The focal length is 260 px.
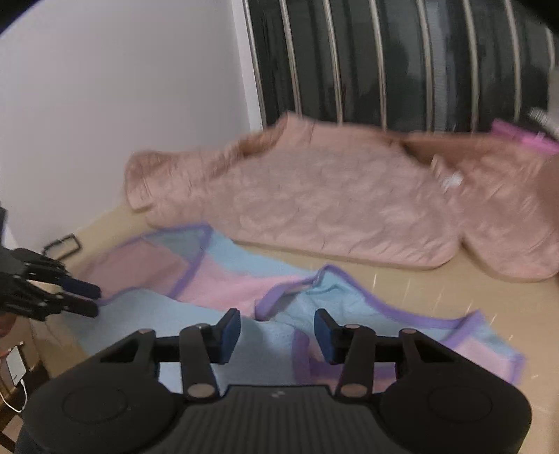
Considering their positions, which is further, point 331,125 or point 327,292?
point 331,125

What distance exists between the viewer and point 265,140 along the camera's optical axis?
686mm

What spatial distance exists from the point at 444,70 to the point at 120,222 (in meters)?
0.922

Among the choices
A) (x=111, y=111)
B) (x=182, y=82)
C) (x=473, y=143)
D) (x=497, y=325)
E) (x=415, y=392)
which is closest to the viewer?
(x=415, y=392)

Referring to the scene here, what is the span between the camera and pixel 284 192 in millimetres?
428

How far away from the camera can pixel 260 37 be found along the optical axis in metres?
0.652

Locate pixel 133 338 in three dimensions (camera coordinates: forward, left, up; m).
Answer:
(0.075, 0.050, -0.029)

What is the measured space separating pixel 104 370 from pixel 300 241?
0.871 ft

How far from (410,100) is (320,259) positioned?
25.04 inches

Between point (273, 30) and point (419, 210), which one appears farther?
point (273, 30)

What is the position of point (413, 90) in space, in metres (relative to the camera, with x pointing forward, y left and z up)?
(0.570, -0.383, 0.469)

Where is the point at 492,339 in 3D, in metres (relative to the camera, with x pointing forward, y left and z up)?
(0.156, -0.179, -0.072)

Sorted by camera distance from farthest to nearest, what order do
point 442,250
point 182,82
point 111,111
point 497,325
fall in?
point 182,82
point 111,111
point 442,250
point 497,325

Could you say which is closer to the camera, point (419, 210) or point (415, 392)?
point (415, 392)

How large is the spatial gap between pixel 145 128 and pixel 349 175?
1.764 feet

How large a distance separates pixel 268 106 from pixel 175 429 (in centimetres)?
92.4

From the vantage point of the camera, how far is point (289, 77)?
0.681 metres

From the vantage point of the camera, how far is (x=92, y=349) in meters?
0.197

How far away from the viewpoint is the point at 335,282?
0.242 metres

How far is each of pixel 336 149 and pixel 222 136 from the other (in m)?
0.435

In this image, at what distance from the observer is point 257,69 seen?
0.694 m

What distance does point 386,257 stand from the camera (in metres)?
0.261

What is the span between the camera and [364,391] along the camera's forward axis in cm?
5.5
